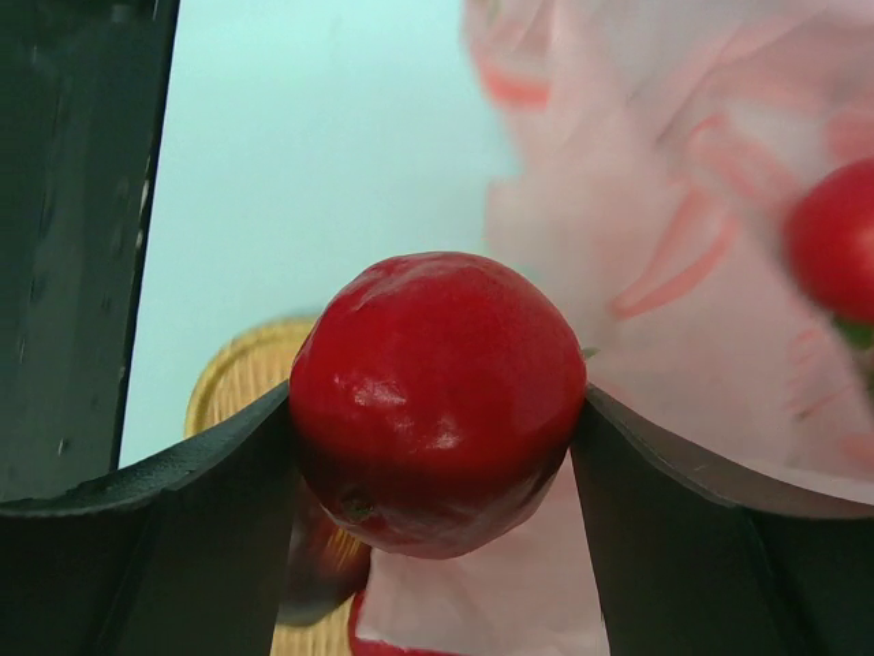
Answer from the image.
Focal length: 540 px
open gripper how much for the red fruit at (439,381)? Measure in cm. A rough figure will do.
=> 6 cm.
